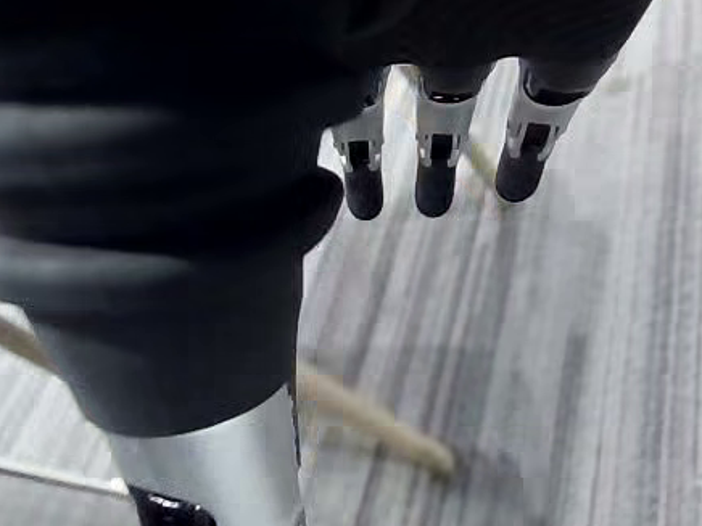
What depth does the camera see the spot at (305, 243) at (centimetres)?
About 5.9 cm

Which is farther away in this picture, the spot at (533, 150) or the spot at (612, 52)?
The spot at (533, 150)

The spot at (591, 456) is how far from the camera (centimetres)?
About 39.4 cm

What's the 3D distance the spot at (385, 32) to the spot at (305, 243) (centimetres)?
About 2.9 cm

